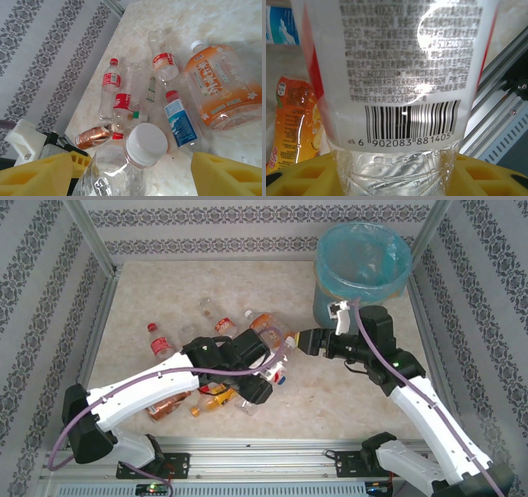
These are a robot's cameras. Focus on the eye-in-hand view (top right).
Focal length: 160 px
(1) How far away does the orange-labelled bottle near (295, 118) sit from the point where this was shot?
Solution: About 186 millimeters.
(2) hey which is further back, the spot at (282, 100) or the spot at (483, 110)
Solution: The spot at (483, 110).
(3) Tell me how far into the scene the spot at (457, 176) sits, measured from the camera.
Solution: About 66 millimeters.
(4) Is the spot at (362, 144) nearer the camera than the spot at (508, 38), or is it the reverse?
Solution: The spot at (362, 144).
(5) what depth is the spot at (436, 139) at
Solution: About 55 millimeters.
(6) distance camera the spot at (308, 49)
Solution: About 43 millimeters.
